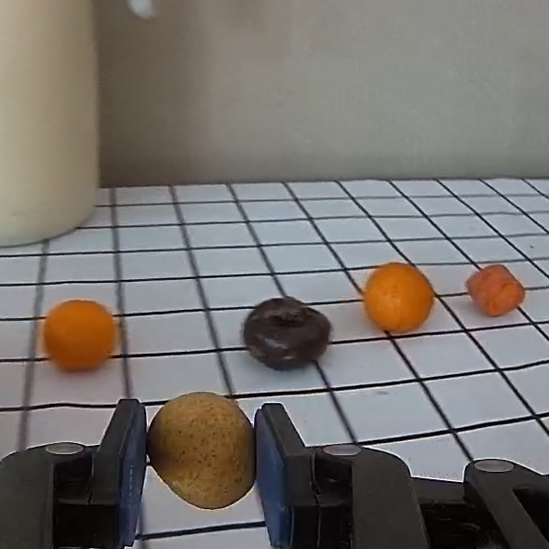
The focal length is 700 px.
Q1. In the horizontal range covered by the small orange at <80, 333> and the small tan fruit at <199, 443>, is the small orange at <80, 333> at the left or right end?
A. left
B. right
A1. A. left

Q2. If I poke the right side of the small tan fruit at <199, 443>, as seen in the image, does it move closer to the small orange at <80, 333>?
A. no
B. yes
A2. B. yes

